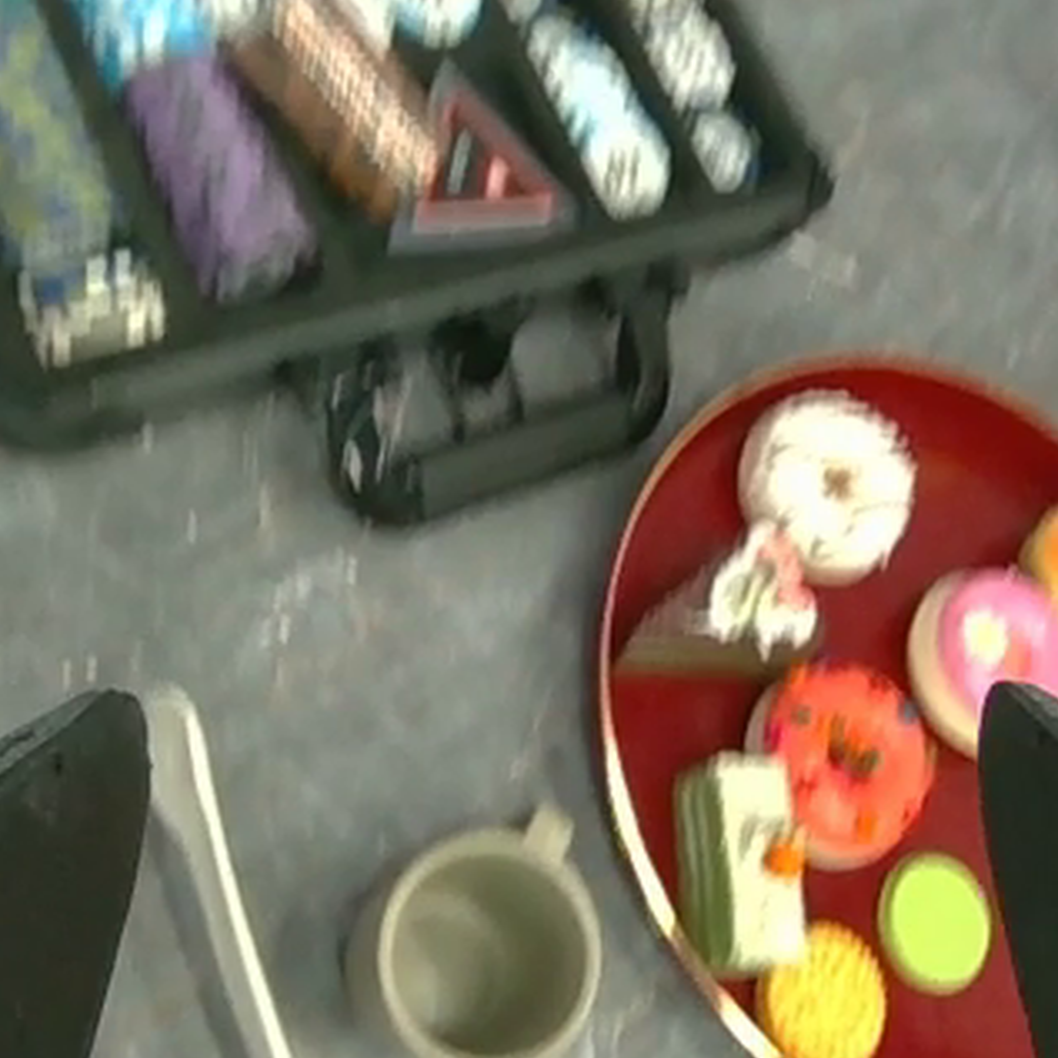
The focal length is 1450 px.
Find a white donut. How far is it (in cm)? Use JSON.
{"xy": [819, 472], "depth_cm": 54.4}
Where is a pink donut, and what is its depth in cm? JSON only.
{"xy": [989, 639], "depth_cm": 54.2}
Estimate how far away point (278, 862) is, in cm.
43.9
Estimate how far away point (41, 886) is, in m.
0.118
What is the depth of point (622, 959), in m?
0.475
